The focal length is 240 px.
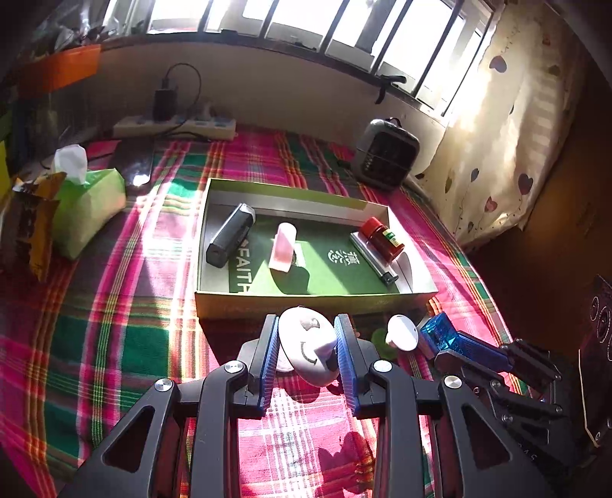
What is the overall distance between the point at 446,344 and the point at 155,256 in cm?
24.9

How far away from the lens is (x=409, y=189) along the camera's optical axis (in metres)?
0.536

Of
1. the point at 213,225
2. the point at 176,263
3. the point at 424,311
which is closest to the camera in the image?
the point at 176,263

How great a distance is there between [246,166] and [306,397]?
32.2 centimetres

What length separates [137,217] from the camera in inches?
8.09

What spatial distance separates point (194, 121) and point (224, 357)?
425 mm

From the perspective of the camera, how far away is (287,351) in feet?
0.363

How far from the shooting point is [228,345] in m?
0.161

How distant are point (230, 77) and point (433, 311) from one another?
0.572 m

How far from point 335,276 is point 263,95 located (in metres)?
0.448

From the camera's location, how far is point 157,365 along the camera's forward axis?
130 millimetres

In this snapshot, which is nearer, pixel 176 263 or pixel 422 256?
pixel 176 263

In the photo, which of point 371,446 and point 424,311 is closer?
point 371,446

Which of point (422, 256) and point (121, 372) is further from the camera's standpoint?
point (422, 256)

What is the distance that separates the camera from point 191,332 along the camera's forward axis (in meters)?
0.156

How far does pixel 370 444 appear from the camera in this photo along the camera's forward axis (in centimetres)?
13.6

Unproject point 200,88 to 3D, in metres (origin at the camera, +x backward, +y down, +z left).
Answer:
(-0.374, -0.374, 0.227)

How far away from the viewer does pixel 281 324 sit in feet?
0.392

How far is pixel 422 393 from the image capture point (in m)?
0.066

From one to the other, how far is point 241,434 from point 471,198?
717 mm

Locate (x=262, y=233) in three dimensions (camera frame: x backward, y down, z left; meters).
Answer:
(-0.248, -0.029, 0.045)

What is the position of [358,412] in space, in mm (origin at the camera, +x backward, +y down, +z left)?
(-65, 50, -18)

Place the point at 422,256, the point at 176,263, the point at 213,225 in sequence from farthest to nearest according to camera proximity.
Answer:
the point at 422,256 → the point at 213,225 → the point at 176,263
